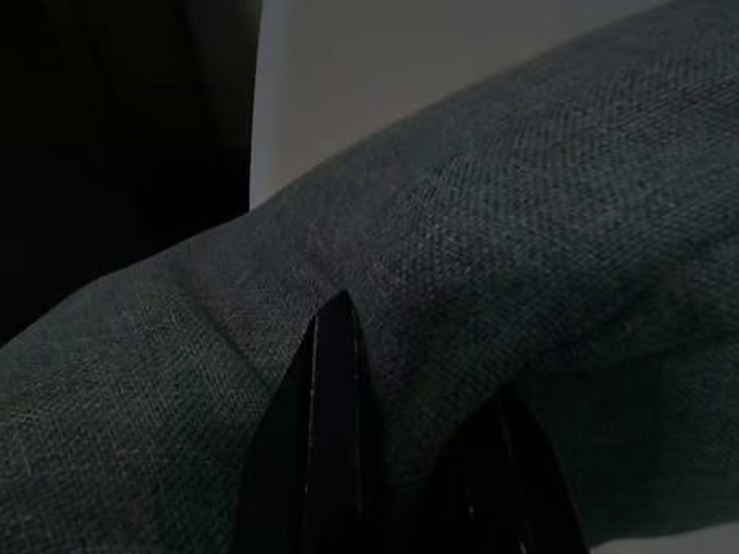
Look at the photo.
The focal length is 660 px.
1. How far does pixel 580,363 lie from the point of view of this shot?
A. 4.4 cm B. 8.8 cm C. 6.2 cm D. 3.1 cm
B.
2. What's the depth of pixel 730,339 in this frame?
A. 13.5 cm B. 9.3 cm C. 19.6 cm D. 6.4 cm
B.
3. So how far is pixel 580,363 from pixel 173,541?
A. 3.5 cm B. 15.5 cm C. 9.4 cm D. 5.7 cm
D.
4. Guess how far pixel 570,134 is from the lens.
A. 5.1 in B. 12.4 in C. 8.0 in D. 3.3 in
D.
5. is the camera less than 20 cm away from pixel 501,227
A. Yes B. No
A.
